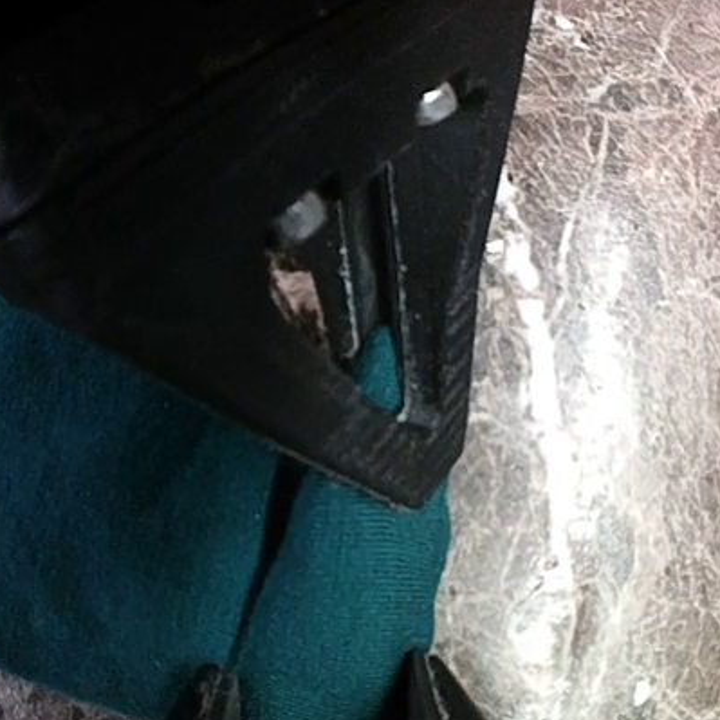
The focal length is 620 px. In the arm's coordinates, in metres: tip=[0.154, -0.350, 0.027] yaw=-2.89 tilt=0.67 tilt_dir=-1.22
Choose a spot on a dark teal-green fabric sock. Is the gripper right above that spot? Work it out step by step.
Dark teal-green fabric sock: at (64, 526)
Where the gripper would land: (322, 675)
Offset right in the image ≈ -0.053 m
Offset up in the image ≈ 0.025 m
Image right, in the arm's axes = (cos(yaw), sin(yaw)) = (cos(-2.89), sin(-2.89)) = (-0.969, -0.249)
Image up, in the arm's axes = (-sin(yaw), cos(yaw)) = (0.249, -0.969)
Move = offset right × image right + offset up × image up = -0.053 × (-0.969, -0.249) + 0.025 × (0.249, -0.969) = (0.058, -0.011) m
New position = tip + move = (0.154, -0.350) + (0.058, -0.011) = (0.212, -0.361) m
Distance to move = √(0.058² + (-0.011)²) = 0.059 m
Lined up (within 0.02 m)? 0.059 ≥ 0.02, so no
